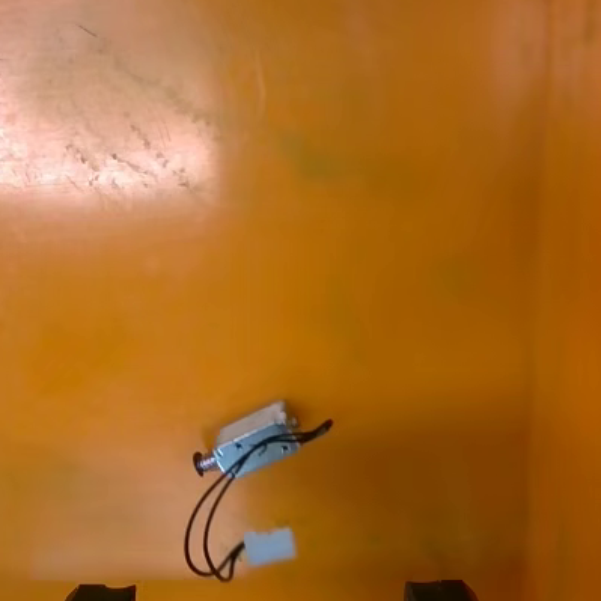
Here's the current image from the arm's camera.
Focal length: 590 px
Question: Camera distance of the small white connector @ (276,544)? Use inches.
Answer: 6.7 inches.

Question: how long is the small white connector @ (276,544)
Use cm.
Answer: 1.5 centimetres.

